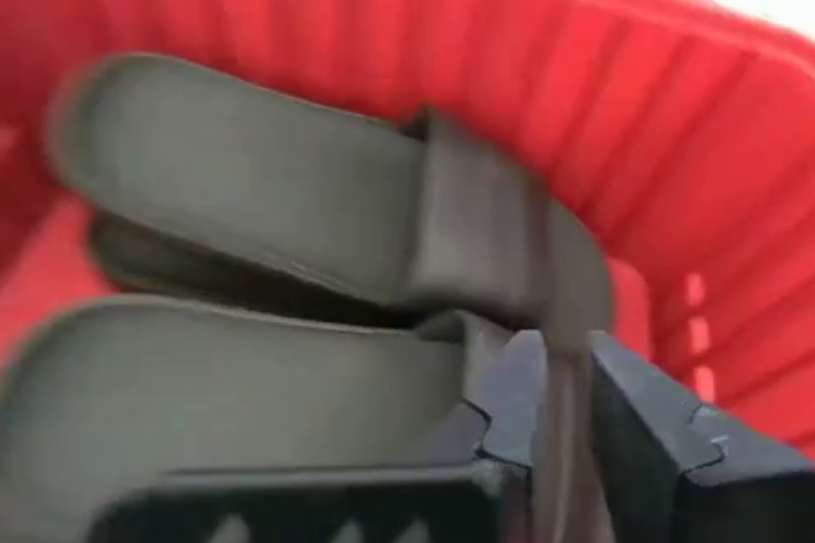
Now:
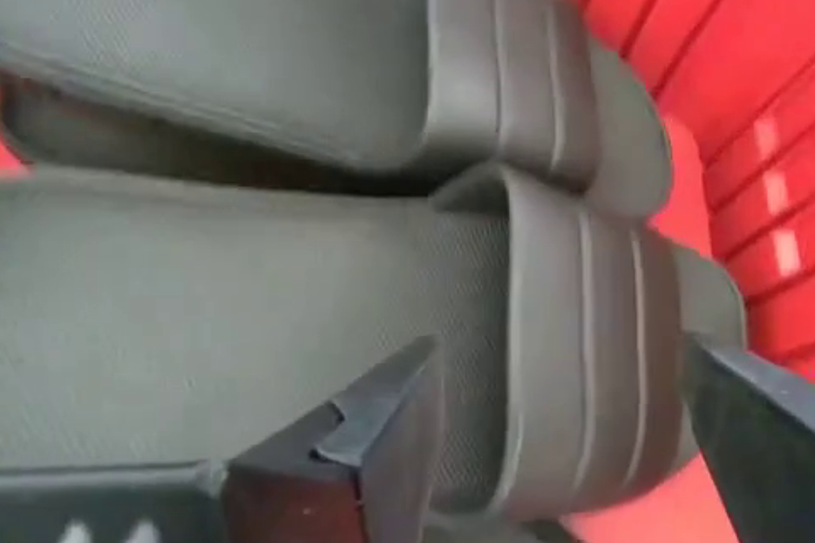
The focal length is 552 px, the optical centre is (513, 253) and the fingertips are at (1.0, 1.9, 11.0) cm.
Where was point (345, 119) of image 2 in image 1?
[355, 265]
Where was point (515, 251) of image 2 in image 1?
[468, 378]
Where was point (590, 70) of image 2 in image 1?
[546, 235]
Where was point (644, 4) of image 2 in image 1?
[598, 179]
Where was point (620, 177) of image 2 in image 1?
[573, 314]
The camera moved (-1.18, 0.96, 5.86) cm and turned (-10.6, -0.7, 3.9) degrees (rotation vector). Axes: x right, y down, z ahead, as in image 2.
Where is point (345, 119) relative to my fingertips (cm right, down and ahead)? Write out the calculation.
Match in image 1: (355, 265)
Lens distortion: small
Without the rotation = (355, 265) rotated by (10.6, 0.7, -3.9) degrees = (358, 173)
Parallax in y = 173 - 119 = 54 px
Pixels from centre = 173 - 253 = -80 px
Depth = (focal length × move down - pixels from centre × move ahead) / parallax = (552 × 0.96 - (-80) × 5.86) / 54 = (529.92 - (-468.8)) / 54 = 998.72 / 54 = 18.5 cm
Right of the camera = (x - centre x) × depth / focal length = (345 - 513) × 18.5 / 552 = -5.6 cm
Down from the camera = (y - centre y) × depth / focal length = (119 - 253) × 18.5 / 552 = -4.5 cm
From the fingertips = (right, down, depth) - fingertips = (-5.6, -4.5, 18.5) - (1.0, 1.9, 11.0) = (-6.6, -6.4, 7.5) cm
Between the fingers? no
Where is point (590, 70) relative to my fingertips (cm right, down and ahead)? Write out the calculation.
Match in image 1: (546, 235)
Lens distortion: small
Without the rotation = (546, 235) rotated by (10.6, 0.7, -3.9) degrees = (549, 128)
Parallax in y = 128 - 70 = 58 px
Pixels from centre = 128 - 253 = -125 px
Depth = (focal length × move down - pixels from centre × move ahead) / parallax = (552 × 0.96 - (-125) × 5.86) / 58 = (529.92 - (-732.5)) / 58 = 1262.42 / 58 = 21.8 cm
Right of the camera = (x - centre x) × depth / focal length = (590 - 513) × 21.8 / 552 = 3.0 cm
Down from the camera = (y - centre y) × depth / focal length = (70 - 253) × 21.8 / 552 = -7.2 cm
From the fingertips = (right, down, depth) - fingertips = (3.0, -7.2, 21.8) - (1.0, 1.9, 11.0) = (2.0, -9.1, 10.8) cm
Between the fingers? no
